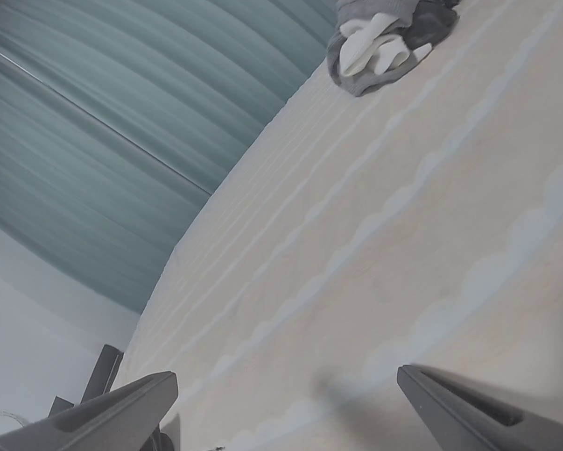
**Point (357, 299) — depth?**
0.127 meters.

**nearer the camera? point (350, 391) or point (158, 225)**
Point (350, 391).

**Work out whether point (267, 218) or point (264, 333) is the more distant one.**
Point (267, 218).

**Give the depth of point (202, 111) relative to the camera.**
1.397 meters.

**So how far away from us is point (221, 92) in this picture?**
1.354 meters.

